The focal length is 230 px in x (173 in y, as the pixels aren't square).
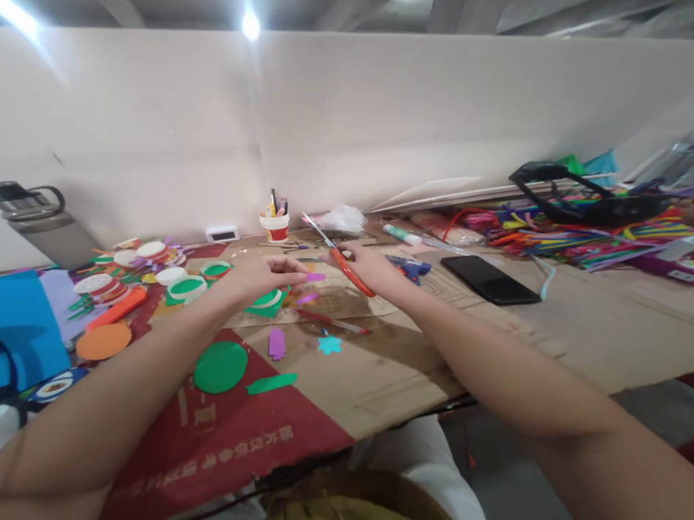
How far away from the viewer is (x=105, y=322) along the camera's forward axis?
0.307 m

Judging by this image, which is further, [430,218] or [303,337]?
[430,218]

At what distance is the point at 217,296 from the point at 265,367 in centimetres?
14.8

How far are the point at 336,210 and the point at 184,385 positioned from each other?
0.508m

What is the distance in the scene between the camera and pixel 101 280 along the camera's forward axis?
0.332 m

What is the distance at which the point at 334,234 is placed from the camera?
59.0cm

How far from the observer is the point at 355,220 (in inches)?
22.77

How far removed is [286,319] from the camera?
1.150 ft

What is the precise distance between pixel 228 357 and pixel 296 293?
16.7 cm

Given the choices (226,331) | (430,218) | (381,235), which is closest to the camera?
(226,331)

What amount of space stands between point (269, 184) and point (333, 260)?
1.073 ft

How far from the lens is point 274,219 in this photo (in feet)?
1.697

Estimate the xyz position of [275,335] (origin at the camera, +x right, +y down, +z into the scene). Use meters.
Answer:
(-0.105, 0.145, 0.321)

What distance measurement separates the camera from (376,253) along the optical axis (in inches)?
13.35

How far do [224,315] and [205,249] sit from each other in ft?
1.346

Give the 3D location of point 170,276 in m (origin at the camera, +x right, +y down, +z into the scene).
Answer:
(-0.341, 0.043, 0.392)

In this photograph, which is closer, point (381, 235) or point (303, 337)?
point (303, 337)

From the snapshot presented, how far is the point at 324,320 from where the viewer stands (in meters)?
0.352

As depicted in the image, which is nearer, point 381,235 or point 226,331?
point 226,331

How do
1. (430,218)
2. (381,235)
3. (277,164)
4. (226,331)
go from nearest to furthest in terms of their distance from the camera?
(226,331)
(277,164)
(381,235)
(430,218)

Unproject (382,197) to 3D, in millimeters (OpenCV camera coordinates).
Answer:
(99, -240, 687)

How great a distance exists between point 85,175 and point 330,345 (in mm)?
630

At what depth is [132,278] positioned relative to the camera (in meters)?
0.409
